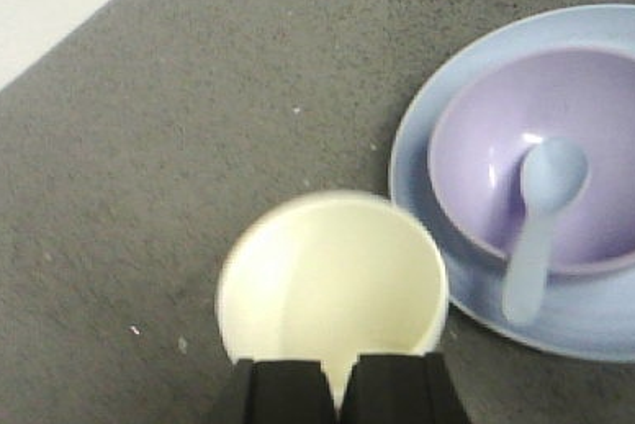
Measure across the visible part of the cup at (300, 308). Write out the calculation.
Physical size ≈ 9.2 cm
Endpoints: (226, 351), (428, 236)
Size in pixels = √((428 - 226)² + (351 - 236)²) = 232 px
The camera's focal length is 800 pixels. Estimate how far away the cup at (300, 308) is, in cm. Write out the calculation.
Depth = focal length × physical size / size in pixels = 800 × 9.2 / 232 = 31.7 cm
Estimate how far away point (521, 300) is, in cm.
34.1
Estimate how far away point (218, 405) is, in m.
0.10
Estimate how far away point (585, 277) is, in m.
0.41
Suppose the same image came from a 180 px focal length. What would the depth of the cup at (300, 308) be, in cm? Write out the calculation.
Depth = focal length × physical size / size in pixels = 180 × 9.2 / 232 = 7.1 cm
